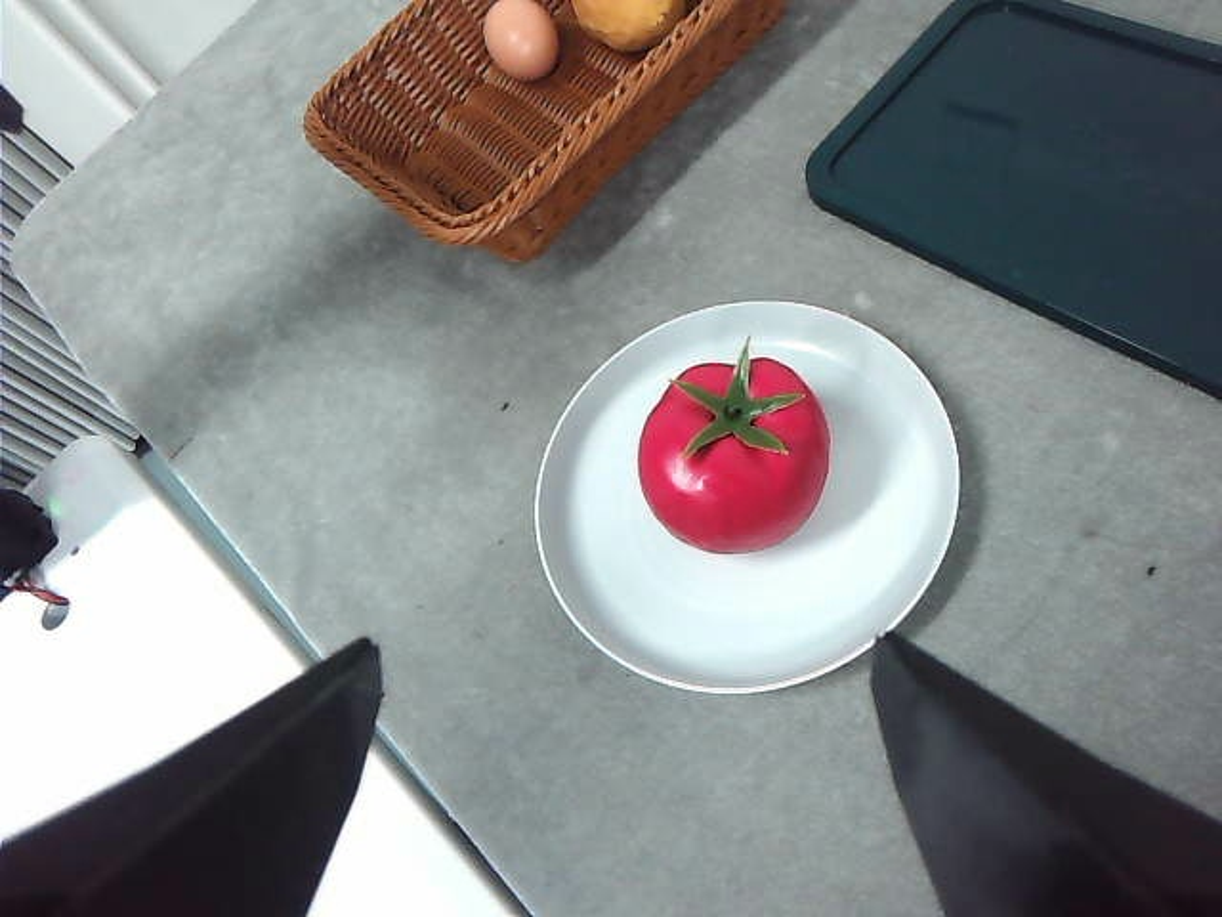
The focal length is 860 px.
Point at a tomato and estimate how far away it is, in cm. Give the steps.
Pixel: (736, 440)
Edges: (665, 526), (804, 387)
Size in pixels = √((804 - 665)² + (526 - 387)²) = 197 px
Physical size ≈ 7.8 cm
Distance from the camera = focal length · physical size / size in pixels = 860 · 7.8 / 197 = 34.1 cm
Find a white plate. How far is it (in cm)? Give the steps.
Pixel: (694, 619)
Edges: (537, 497), (957, 497)
Size in pixels = 957 - 537 = 420 px
Physical size ≈ 18.3 cm
Distance from the camera = focal length · physical size / size in pixels = 860 · 18.3 / 420 = 37.5 cm
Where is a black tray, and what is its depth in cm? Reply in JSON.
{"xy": [1037, 148], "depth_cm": 41.4}
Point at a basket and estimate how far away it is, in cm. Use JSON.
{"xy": [485, 157], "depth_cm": 53.9}
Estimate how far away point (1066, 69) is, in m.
0.429
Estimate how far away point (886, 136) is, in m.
0.446
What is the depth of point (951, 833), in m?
0.098
